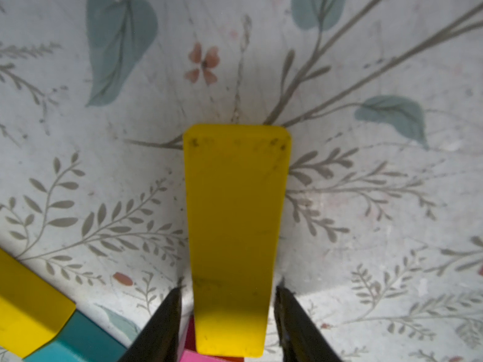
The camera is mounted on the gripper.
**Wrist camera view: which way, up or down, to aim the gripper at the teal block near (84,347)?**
down

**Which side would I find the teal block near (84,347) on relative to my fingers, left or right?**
left

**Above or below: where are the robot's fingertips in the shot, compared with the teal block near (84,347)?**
above

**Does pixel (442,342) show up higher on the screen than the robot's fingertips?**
no

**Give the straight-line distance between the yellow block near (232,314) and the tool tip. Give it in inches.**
0.6

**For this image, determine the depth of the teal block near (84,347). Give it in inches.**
3.9

